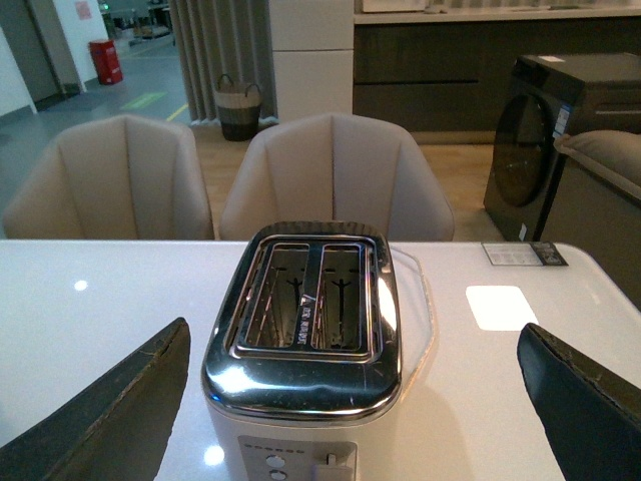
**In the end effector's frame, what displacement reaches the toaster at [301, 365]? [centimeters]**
2.2 cm left, then 15.3 cm down, then 13.3 cm forward

